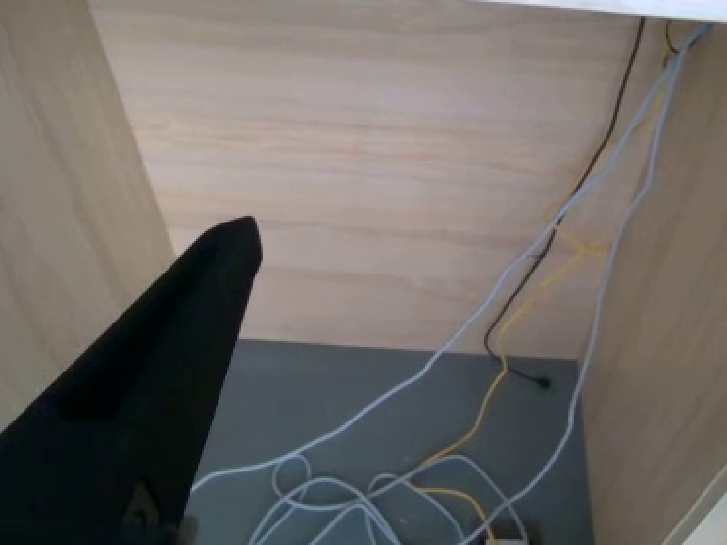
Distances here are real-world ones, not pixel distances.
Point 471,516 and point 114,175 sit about 773 millimeters from each other.
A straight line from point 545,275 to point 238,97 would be 572 millimeters long.
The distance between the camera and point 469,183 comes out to 1004 millimeters.
